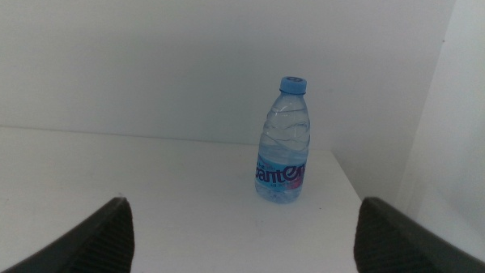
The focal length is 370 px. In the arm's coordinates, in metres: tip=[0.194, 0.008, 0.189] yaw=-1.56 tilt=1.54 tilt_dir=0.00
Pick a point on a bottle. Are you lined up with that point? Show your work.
Bottle: pixel (286, 134)
Going straight down, the gripper lands: below the picture
Gap right in the picture ≈ 0.076 m
Gap up in the picture ≈ 0.306 m
Picture right, in the arm's axes = (cos(yaw), sin(yaw)) = (cos(-1.56), sin(-1.56)) = (0.011, -1.000)
Picture up, in the arm's axes = (-sin(yaw), cos(yaw)) = (1.000, 0.011)
Move = gap right * picture right + gap up * picture up = 0.076 * (0.011, -1.000) + 0.306 * (1.000, 0.011) = (0.307, -0.073) m
Goal = tip + move = (0.194, 0.008) + (0.307, -0.073) = (0.501, -0.065) m
Distance to move = sqrt(0.307^2 + (-0.073)^2) = 0.316 m
Lined up (within 0.02 m)? 0.316 >= 0.02, so no
